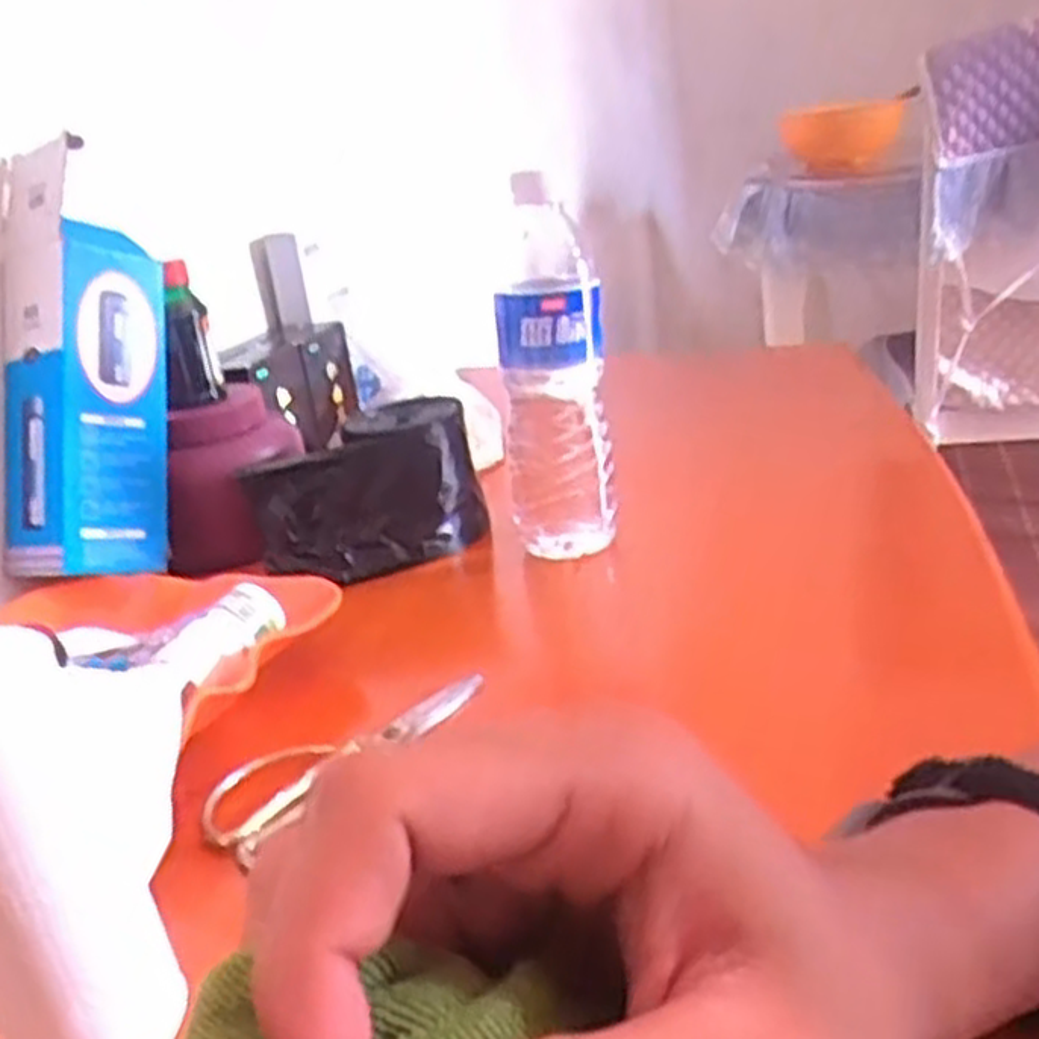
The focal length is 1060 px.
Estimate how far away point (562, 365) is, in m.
0.606
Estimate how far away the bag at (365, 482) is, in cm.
68.0
